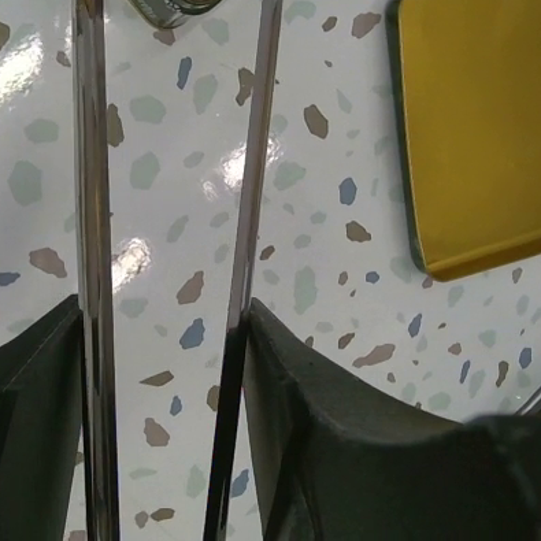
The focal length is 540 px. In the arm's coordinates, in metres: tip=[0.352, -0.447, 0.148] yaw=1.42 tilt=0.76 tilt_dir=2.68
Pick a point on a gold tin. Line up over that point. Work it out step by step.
Gold tin: at (508, 51)
Where the gripper would land: (103, 235)
Error right in the image ≈ 0.252 m
Error up in the image ≈ 0.106 m
Image right, in the arm's axes = (cos(yaw), sin(yaw)) = (cos(1.42), sin(1.42)) = (0.150, 0.989)
Image up, in the arm's axes = (-sin(yaw), cos(yaw)) = (-0.989, 0.150)
Move = error right · image right + error up · image up = 0.252 · (0.150, 0.989) + 0.106 · (-0.989, 0.150) = (-0.067, 0.265) m
Goal = tip + move = (0.352, -0.447) + (-0.067, 0.265) = (0.285, -0.182) m
Length of the move = √((-0.067)² + 0.265²) = 0.273 m
Lined up before the move (within 0.02 m)? 0.273 ≥ 0.02, so no
